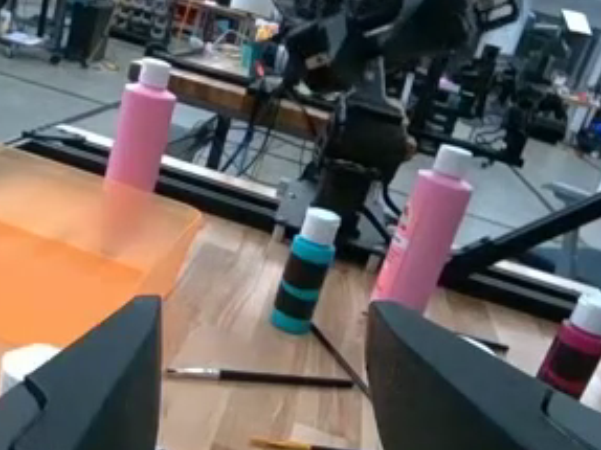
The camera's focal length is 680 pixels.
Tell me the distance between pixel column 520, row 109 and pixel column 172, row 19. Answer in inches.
That's roughly 83.5 in.

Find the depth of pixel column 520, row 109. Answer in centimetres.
Its depth is about 385.1 cm.

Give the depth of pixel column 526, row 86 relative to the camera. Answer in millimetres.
It's roughly 3822 mm from the lens.

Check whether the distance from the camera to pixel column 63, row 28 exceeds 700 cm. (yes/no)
No

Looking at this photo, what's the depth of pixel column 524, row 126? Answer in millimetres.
Roughly 3872 mm from the viewpoint.

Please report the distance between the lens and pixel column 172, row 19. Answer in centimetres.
421.0 cm, roughly.

